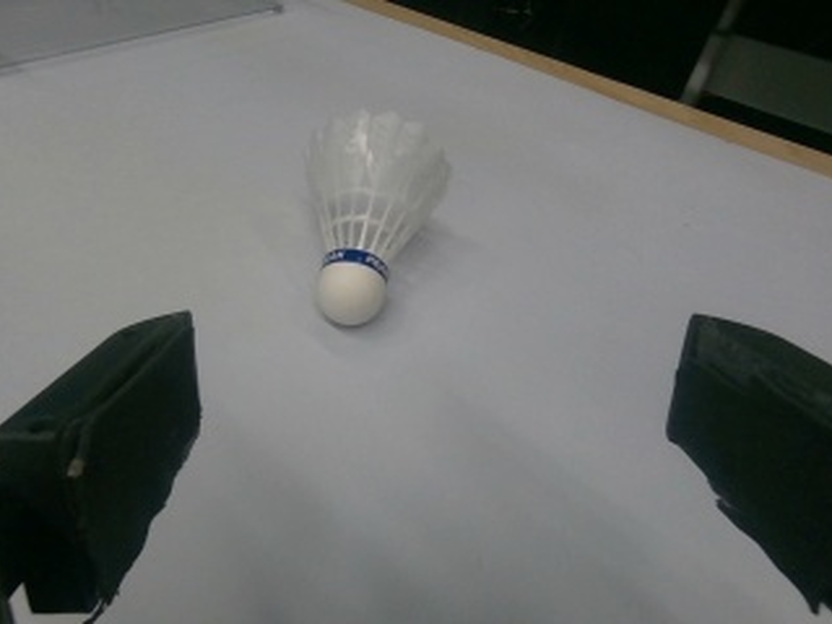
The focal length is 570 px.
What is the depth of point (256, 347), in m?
0.206
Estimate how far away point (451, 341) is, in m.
0.218
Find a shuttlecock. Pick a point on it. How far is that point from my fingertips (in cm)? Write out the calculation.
Where the fingertips would meet: at (420, 344), depth ≈ 11.2 cm
Shuttlecock: at (378, 170), depth ≈ 21.9 cm
Ahead = object depth − fingertip depth = 21.9 − 11.2 = 10.7 cm
Right of the fingertips ≈ -0.8 cm
Down from the fingertips ≈ -6.1 cm
Distance = √(ahead² + right² + down²) = √(10.7² + (-0.8)² + (-6.1)²) = 12.3 cm
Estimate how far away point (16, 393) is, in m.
0.182
